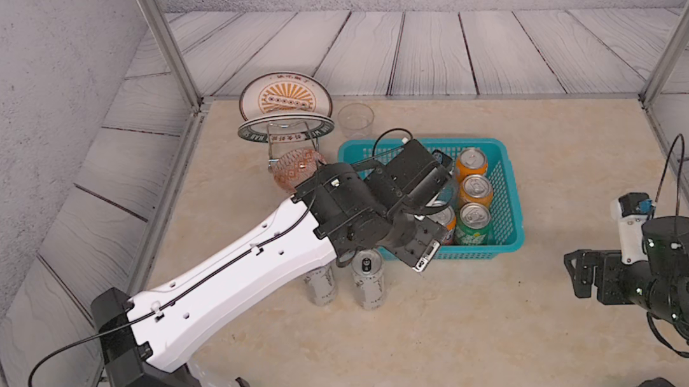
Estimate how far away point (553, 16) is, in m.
1.08
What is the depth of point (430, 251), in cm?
62.7
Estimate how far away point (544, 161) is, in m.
1.10
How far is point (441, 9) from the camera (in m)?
1.07
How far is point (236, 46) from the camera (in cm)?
115.4
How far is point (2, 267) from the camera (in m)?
0.66
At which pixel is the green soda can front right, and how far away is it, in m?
(474, 222), 0.875 m
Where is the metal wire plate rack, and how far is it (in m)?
(308, 138), 1.073 m
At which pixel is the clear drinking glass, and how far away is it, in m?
(356, 119), 1.135 m
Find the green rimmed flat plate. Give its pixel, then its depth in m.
(284, 127), 0.997 m
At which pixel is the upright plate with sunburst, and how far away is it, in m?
(275, 92), 1.031 m
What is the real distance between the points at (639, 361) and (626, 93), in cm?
68.8
